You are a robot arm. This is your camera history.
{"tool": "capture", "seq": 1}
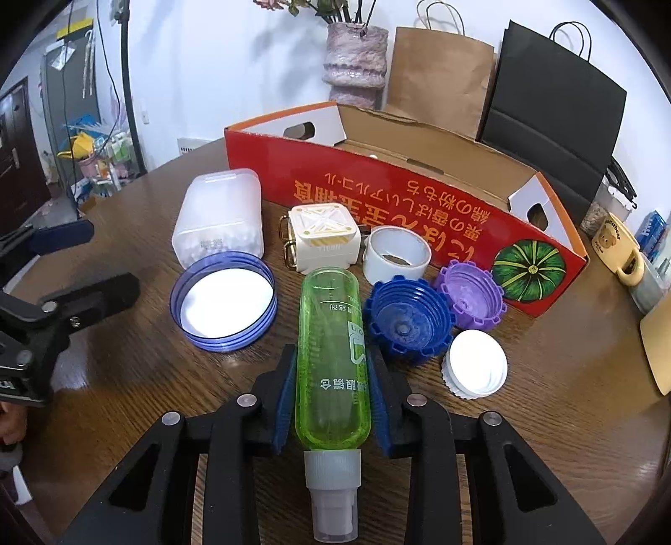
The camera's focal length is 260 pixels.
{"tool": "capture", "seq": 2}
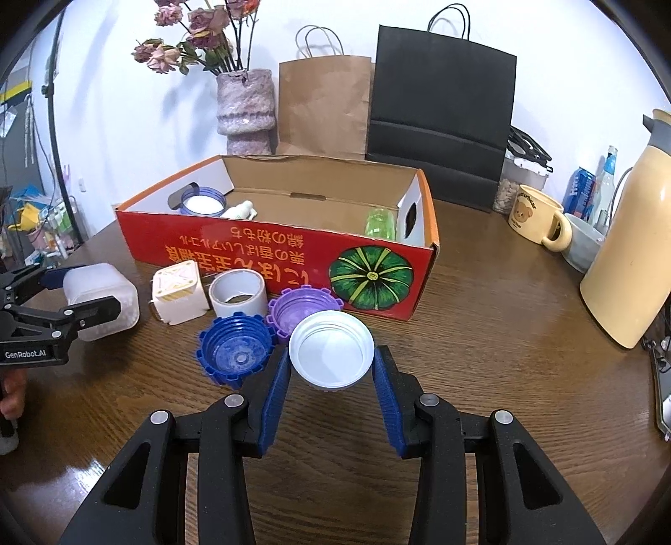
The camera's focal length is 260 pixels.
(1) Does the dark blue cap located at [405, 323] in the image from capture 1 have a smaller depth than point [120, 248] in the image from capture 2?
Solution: Yes
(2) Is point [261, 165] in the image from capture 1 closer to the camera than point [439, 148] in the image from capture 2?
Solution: Yes
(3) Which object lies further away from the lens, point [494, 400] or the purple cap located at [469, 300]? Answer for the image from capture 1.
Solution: The purple cap located at [469, 300]
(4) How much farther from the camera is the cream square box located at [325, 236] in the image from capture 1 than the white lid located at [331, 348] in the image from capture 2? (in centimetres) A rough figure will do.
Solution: 4 centimetres
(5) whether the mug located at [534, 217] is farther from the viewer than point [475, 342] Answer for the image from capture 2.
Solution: Yes
